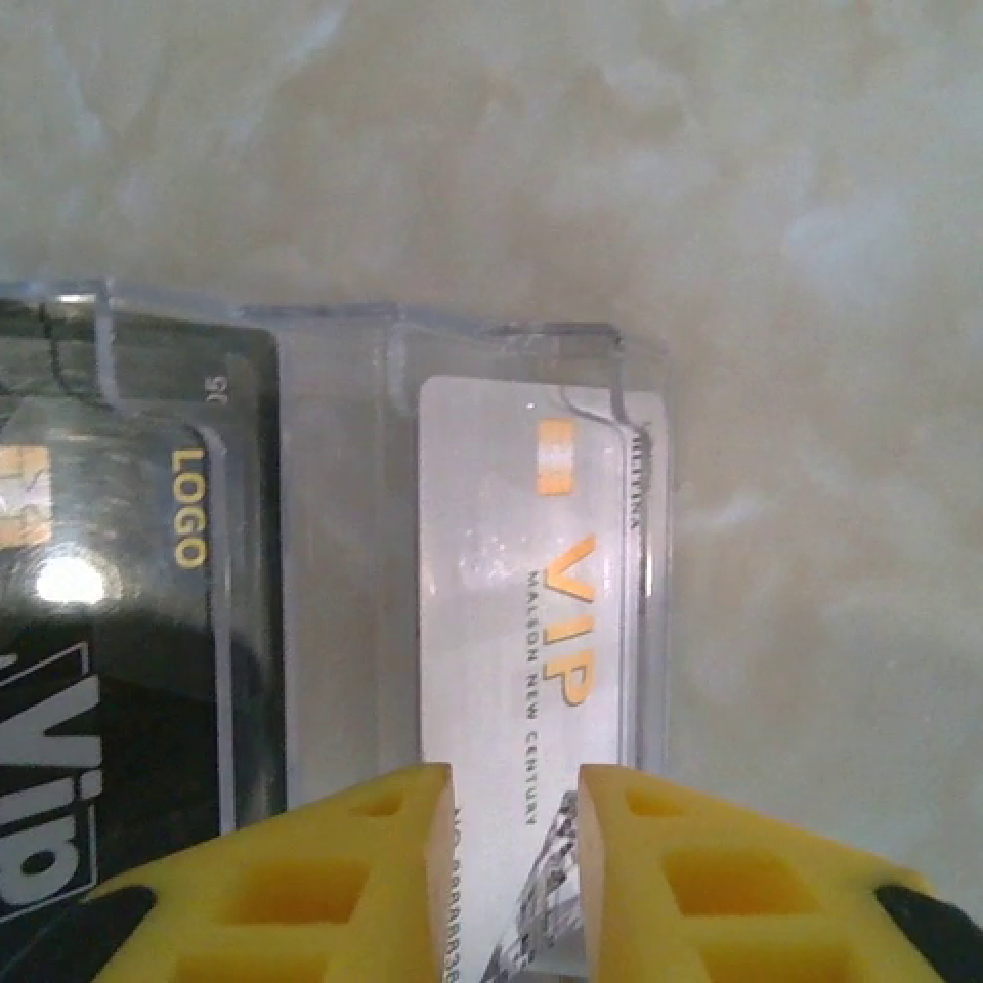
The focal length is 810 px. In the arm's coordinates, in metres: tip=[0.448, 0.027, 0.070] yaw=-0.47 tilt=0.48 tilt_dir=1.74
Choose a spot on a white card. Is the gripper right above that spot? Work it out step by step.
White card: pixel (523, 594)
Going straight down, the gripper lands at: (576, 716)
Error right in the picture: about -0.005 m
Error up in the picture: about 0.020 m
Picture right, in the arm's axes = (cos(yaw), sin(yaw)) = (cos(-0.47), sin(-0.47)) = (0.892, -0.453)
Picture up, in the arm's axes = (-sin(yaw), cos(yaw)) = (0.453, 0.892)
Move = error right * picture right + error up * picture up = -0.005 * (0.892, -0.453) + 0.020 * (0.453, 0.892) = (0.005, 0.020) m
Target = tip + move = (0.448, 0.027) + (0.005, 0.020) = (0.453, 0.047) m
Length of the move = sqrt(0.005^2 + 0.020^2) = 0.021 m
Lined up (within 0.02 m)? 0.021 >= 0.02, so no
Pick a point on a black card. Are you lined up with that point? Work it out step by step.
Black card: pixel (44, 617)
Going straight down, the gripper lands at: (576, 716)
Error right in the picture: about -0.050 m
Error up in the picture: about 0.023 m
Picture right, in the arm's axes = (cos(yaw), sin(yaw)) = (cos(-0.47), sin(-0.47)) = (0.892, -0.453)
Picture up, in the arm's axes = (-sin(yaw), cos(yaw)) = (0.453, 0.892)
Move = error right * picture right + error up * picture up = -0.050 * (0.892, -0.453) + 0.023 * (0.453, 0.892) = (-0.034, 0.043) m
Target = tip + move = (0.448, 0.027) + (-0.034, 0.043) = (0.414, 0.070) m
Length of the move = sqrt((-0.034)^2 + 0.043^2) = 0.055 m
Lined up (within 0.02 m)? 0.055 >= 0.02, so no
